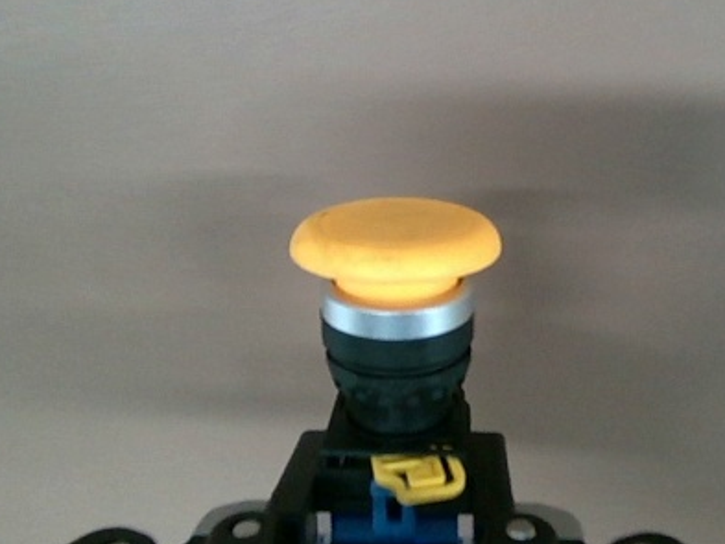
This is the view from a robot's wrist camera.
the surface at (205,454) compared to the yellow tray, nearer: can't see any yellow tray
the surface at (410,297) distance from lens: 5 inches
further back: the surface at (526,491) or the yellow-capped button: the surface at (526,491)
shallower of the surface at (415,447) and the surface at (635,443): the surface at (415,447)
